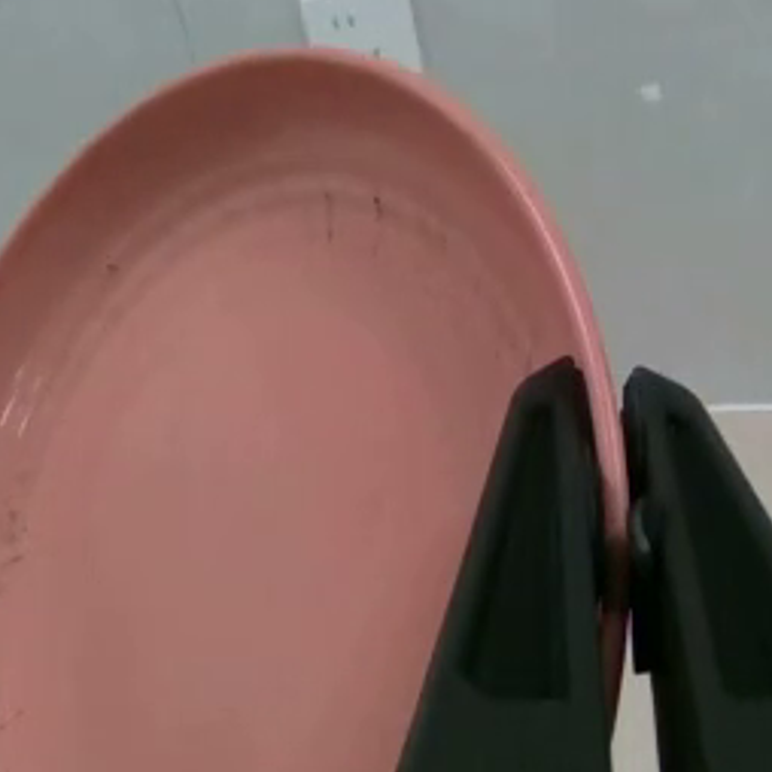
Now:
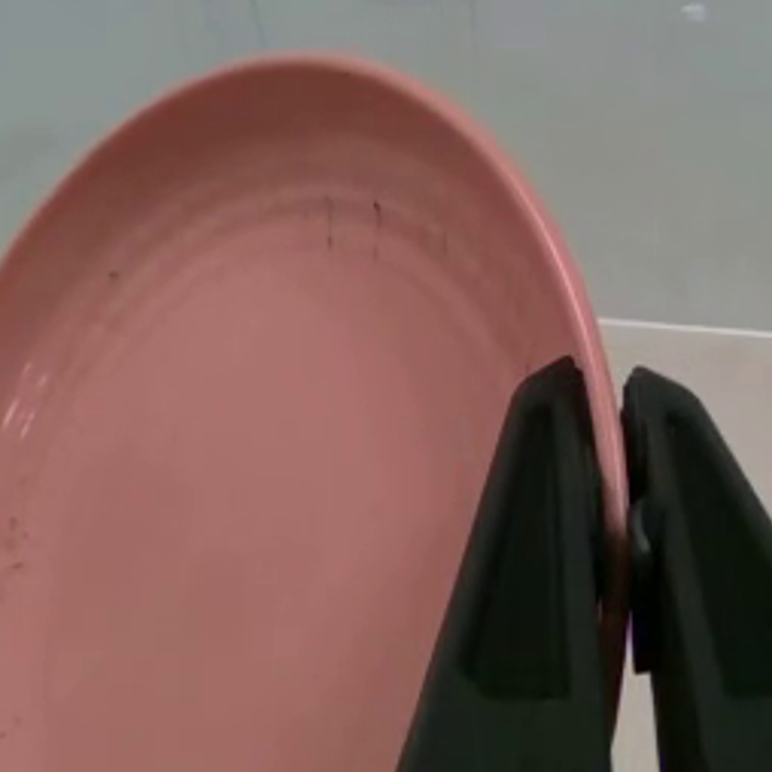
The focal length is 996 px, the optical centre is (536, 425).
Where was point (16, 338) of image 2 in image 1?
moved
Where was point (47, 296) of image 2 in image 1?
moved
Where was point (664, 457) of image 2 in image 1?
on the gripper
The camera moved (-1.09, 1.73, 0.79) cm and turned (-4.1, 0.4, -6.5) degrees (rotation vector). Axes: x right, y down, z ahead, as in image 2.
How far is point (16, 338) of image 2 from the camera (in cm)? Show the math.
In image 1: it moved, so can't triangulate
Depth by eye: about 18.6 cm
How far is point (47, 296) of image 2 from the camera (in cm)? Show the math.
In image 1: it moved, so can't triangulate
Depth by eye: about 18.3 cm
